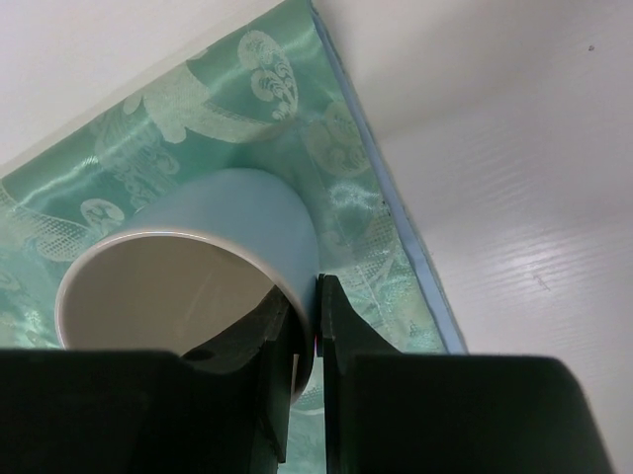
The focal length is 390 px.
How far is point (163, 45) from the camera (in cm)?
19.0
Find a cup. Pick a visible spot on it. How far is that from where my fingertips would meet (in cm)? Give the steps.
Where the fingertips would meet: at (310, 284), depth ~ 14.9 cm
Cup: at (199, 257), depth ~ 18.2 cm
Ahead = object depth - fingertip depth = 18.2 - 14.9 = 3.3 cm
Right of the fingertips ~ -5.3 cm
Down from the fingertips ~ -0.8 cm
Straight-line distance = sqrt(ahead**2 + right**2 + down**2) = sqrt(3.3**2 + (-5.3)**2 + (-0.8)**2) = 6.3 cm
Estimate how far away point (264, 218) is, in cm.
14.0
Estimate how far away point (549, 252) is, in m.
0.200
